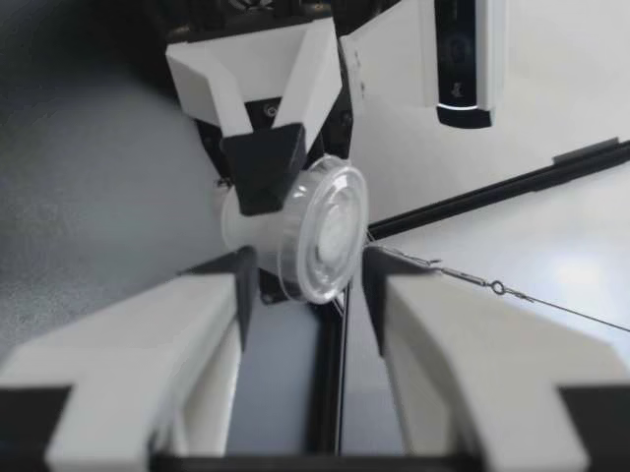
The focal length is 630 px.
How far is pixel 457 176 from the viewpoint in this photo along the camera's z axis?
837mm

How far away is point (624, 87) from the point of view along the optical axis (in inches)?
32.62

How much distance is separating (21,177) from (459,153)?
61.2 centimetres

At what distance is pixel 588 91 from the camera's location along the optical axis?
83.7cm

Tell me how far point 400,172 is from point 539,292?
23.9 cm

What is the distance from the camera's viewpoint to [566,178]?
31.70 inches

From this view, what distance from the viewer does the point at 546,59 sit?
0.860m

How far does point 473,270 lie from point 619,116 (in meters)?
0.281

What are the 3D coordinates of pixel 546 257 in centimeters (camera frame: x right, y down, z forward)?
(29.7, 1.5, 79.2)

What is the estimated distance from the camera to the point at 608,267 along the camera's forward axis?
0.774 m

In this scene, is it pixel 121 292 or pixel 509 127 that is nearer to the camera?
pixel 121 292

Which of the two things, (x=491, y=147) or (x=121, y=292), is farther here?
(x=491, y=147)

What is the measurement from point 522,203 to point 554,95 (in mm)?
160

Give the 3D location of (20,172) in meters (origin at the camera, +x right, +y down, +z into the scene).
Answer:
(-0.167, -0.042, 0.359)

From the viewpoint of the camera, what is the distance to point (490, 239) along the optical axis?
81.0cm

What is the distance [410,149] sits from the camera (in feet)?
2.809

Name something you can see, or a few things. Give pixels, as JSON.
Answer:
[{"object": "lid", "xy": [331, 230]}]
